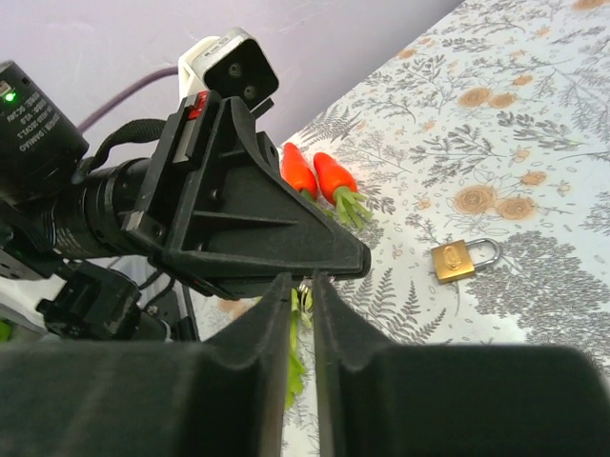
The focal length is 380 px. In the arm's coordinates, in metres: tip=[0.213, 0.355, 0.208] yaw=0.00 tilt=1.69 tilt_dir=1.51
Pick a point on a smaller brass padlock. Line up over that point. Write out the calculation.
Smaller brass padlock: pixel (454, 266)
Going straight down, the gripper lands at: (437, 434)
Gap right in the picture ≈ 0.050 m
Gap up in the picture ≈ 0.126 m
Picture right, in the arm's axes = (cos(yaw), sin(yaw)) = (cos(0.00), sin(0.00)) = (1.000, 0.000)
Picture up, in the arm's axes = (-sin(yaw), cos(yaw)) = (0.000, 1.000)
Move = gap right × picture right + gap up × picture up = 0.050 × (1.000, 0.000) + 0.126 × (0.000, 1.000) = (0.050, 0.126) m
Goal = tip + move = (0.213, 0.355) + (0.050, 0.126) = (0.263, 0.481) m
Length of the move = √(0.050² + 0.126²) = 0.136 m
Already lined up (within 0.02 m)? 0.136 ≥ 0.02, so no
